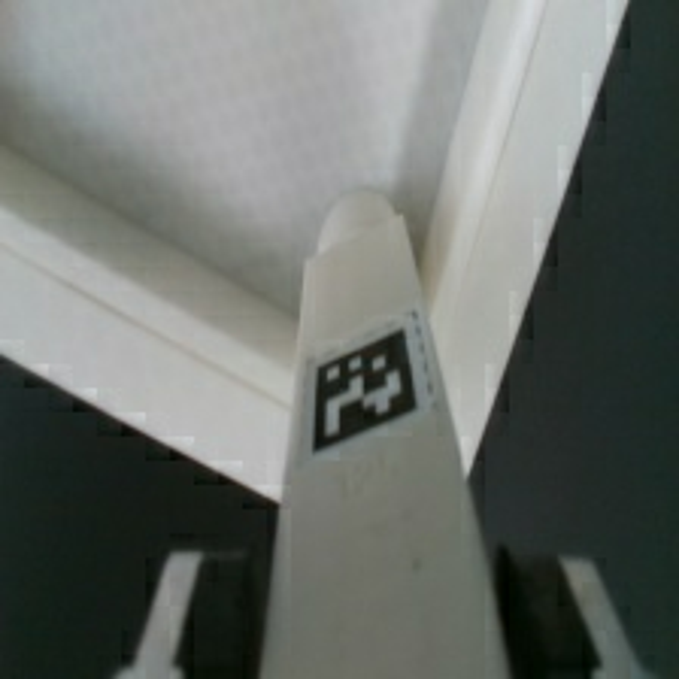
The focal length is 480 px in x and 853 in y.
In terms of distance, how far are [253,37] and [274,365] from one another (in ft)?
0.198

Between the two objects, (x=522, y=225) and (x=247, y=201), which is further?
(x=247, y=201)

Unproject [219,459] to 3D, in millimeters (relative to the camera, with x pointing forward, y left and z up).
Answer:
(161, 42, -24)

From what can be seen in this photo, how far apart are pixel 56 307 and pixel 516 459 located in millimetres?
171

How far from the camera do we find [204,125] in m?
0.162

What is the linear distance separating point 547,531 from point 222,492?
0.454ft

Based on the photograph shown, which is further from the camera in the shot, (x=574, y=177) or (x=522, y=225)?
(x=574, y=177)

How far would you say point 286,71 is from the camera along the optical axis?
0.522 feet

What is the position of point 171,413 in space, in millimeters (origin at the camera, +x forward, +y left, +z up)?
(158, 57, -15)

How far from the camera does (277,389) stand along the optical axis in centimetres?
15.8

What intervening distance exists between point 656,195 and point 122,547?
22.3 centimetres

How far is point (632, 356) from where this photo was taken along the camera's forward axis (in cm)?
18.8

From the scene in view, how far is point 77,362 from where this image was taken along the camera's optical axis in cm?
15.3

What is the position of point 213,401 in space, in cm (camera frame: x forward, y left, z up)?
(15.8, 4.3, -1.3)

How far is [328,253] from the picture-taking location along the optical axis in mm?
142

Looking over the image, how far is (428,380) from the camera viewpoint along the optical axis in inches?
3.27

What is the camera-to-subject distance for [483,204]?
14.4 centimetres

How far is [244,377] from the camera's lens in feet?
0.512

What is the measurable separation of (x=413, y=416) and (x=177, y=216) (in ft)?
0.391

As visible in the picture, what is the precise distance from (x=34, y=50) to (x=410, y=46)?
12.2cm
